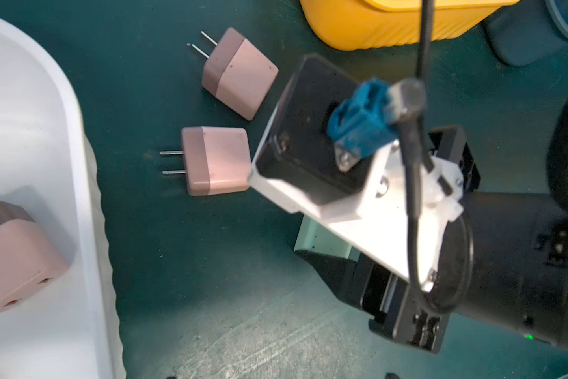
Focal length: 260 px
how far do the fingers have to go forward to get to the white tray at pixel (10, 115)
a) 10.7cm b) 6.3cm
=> a)
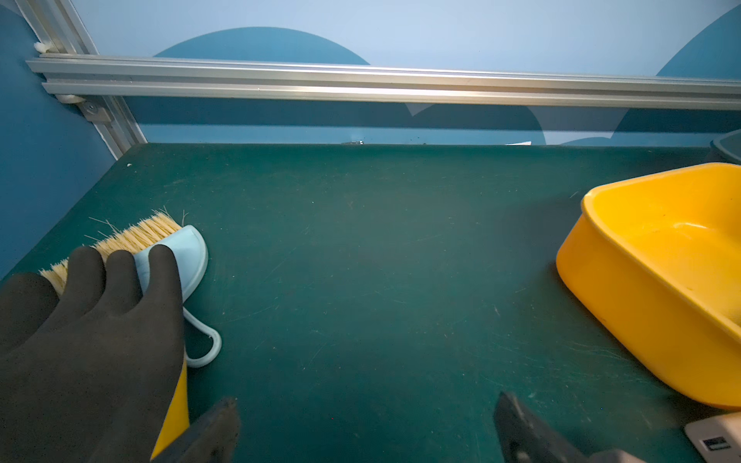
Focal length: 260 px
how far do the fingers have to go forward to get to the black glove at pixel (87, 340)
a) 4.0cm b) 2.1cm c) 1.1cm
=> a)
